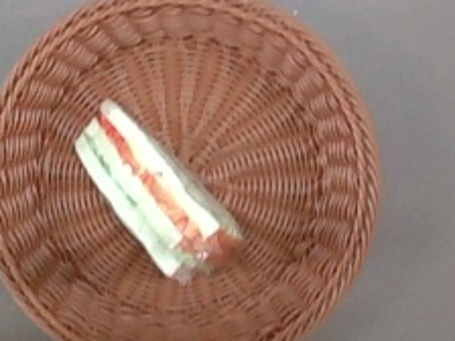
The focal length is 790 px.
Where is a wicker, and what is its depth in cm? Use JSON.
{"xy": [289, 78], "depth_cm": 59.3}
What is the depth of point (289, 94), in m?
0.60
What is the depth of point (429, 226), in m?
0.64
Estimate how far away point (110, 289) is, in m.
0.63
